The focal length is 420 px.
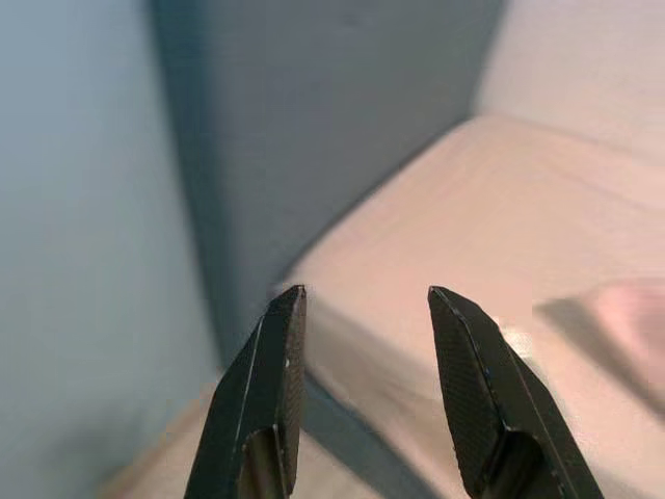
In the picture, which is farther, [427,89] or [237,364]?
[427,89]

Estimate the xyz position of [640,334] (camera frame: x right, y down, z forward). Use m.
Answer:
(0.363, 0.104, 0.492)

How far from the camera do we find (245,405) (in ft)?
0.235

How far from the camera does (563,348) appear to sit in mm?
557

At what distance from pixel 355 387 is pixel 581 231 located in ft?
1.696

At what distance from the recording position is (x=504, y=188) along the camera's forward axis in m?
0.850

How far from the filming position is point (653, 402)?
19.24 inches

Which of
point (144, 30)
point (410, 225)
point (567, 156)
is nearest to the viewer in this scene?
point (144, 30)

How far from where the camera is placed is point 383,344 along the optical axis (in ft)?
1.857

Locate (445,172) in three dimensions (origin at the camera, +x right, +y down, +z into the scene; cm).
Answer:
(24.0, -15.4, 88.7)

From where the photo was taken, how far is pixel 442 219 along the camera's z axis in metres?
0.783

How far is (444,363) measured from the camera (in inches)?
3.86

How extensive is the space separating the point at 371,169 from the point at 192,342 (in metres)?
0.471

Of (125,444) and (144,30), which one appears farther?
(125,444)

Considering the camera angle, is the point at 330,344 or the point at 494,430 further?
the point at 330,344

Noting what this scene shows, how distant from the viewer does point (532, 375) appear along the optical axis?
0.077 metres

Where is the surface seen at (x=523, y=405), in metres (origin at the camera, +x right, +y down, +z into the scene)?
(0.032, 0.027, 0.070)

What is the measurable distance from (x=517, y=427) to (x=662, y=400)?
553 millimetres

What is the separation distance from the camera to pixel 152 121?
1.568 feet

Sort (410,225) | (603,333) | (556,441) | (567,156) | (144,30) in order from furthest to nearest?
(567,156)
(410,225)
(603,333)
(144,30)
(556,441)

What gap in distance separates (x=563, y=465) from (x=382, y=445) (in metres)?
0.642

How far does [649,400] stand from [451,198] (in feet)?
1.489

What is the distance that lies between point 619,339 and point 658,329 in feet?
0.134
